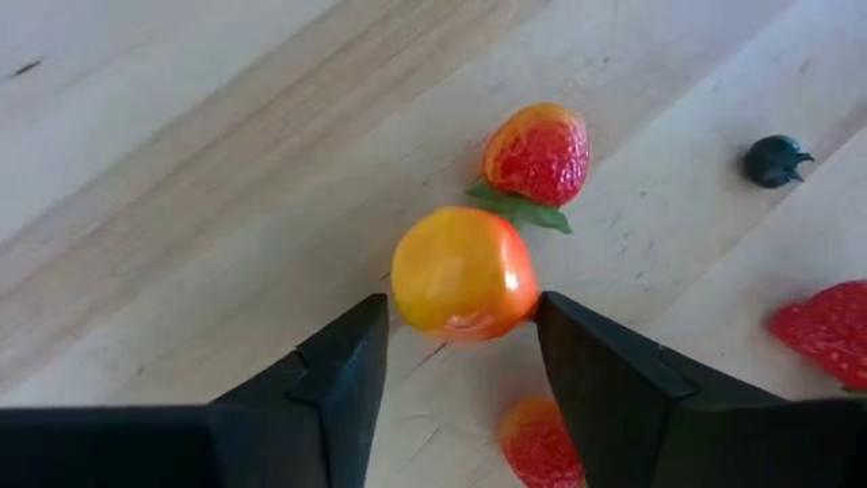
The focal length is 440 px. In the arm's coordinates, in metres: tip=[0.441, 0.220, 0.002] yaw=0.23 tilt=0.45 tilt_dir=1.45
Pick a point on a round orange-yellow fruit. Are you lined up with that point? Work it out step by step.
Round orange-yellow fruit: at (462, 273)
Where the gripper would land: (473, 319)
Error right in the picture: about -0.006 m
Error up in the picture: about 0.011 m
Picture right, in the arm's axes = (cos(yaw), sin(yaw)) = (cos(0.23), sin(0.23)) = (0.974, 0.228)
Picture up, in the arm's axes = (-sin(yaw), cos(yaw)) = (-0.228, 0.974)
Move = error right * picture right + error up * picture up = -0.006 * (0.974, 0.228) + 0.011 * (-0.228, 0.974) = (-0.008, 0.009) m
Target = tip + move = (0.441, 0.220) + (-0.008, 0.009) = (0.433, 0.229) m
Length of the move = sqrt((-0.008)^2 + 0.009^2) = 0.012 m
Lined up (within 0.02 m)? 0.012 < 0.02, so yes
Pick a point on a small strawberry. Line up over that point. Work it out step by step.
Small strawberry: at (538, 153)
Where the gripper would land: (473, 319)
Error right in the picture: about 0.012 m
Error up in the picture: about 0.038 m
Picture right, in the arm's axes = (cos(yaw), sin(yaw)) = (cos(0.23), sin(0.23)) = (0.974, 0.228)
Picture up, in the arm's axes = (-sin(yaw), cos(yaw)) = (-0.228, 0.974)
Move = error right * picture right + error up * picture up = 0.012 * (0.974, 0.228) + 0.038 * (-0.228, 0.974) = (0.003, 0.040) m
Target = tip + move = (0.441, 0.220) + (0.003, 0.040) = (0.444, 0.260) m
Length of the move = sqrt(0.003^2 + 0.040^2) = 0.040 m
Already lined up (within 0.02 m)? 0.040 >= 0.02, so no
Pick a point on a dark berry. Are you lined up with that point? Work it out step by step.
Dark berry: at (776, 160)
Where the gripper would land: (473, 319)
Error right in the picture: about 0.090 m
Error up in the picture: about 0.044 m
Picture right, in the arm's axes = (cos(yaw), sin(yaw)) = (cos(0.23), sin(0.23)) = (0.974, 0.228)
Picture up, in the arm's axes = (-sin(yaw), cos(yaw)) = (-0.228, 0.974)
Move = error right * picture right + error up * picture up = 0.090 * (0.974, 0.228) + 0.044 * (-0.228, 0.974) = (0.078, 0.063) m
Target = tip + move = (0.441, 0.220) + (0.078, 0.063) = (0.519, 0.283) m
Length of the move = sqrt(0.078^2 + 0.063^2) = 0.100 m
Lined up (within 0.02 m)? 0.100 >= 0.02, so no
